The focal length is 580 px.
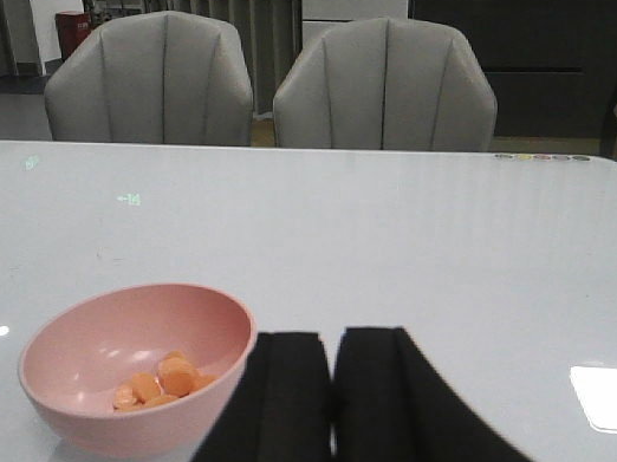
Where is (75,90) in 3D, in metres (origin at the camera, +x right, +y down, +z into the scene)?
(-0.535, -0.323, 1.345)

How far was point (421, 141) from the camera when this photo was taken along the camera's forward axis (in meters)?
1.293

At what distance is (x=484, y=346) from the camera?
443 millimetres

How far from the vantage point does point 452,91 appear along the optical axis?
1.231 m

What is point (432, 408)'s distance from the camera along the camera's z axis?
0.088 metres

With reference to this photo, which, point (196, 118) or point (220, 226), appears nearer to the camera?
point (220, 226)

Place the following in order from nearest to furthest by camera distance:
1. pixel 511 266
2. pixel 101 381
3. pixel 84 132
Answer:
pixel 101 381 → pixel 511 266 → pixel 84 132

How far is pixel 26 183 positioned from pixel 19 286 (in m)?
0.297

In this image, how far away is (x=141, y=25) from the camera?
1.394 meters

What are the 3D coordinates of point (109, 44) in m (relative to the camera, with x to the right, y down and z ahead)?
(-0.471, -0.442, 1.382)

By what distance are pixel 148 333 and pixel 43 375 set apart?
0.077 meters

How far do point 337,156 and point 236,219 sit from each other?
27.9cm

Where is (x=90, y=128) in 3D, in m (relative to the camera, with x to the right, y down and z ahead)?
(-0.513, -0.242, 1.380)

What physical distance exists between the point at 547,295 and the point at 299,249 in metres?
0.237

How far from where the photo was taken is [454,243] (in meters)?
0.607

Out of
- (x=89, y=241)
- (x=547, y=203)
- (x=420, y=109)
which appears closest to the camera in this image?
(x=89, y=241)

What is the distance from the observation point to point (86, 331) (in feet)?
1.274

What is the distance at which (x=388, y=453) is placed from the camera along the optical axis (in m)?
0.086

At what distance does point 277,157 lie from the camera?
889 mm

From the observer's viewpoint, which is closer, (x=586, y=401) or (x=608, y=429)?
(x=608, y=429)

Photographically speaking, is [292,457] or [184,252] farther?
[184,252]

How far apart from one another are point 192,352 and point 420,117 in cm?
99.6

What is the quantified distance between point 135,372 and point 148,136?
1.123 meters
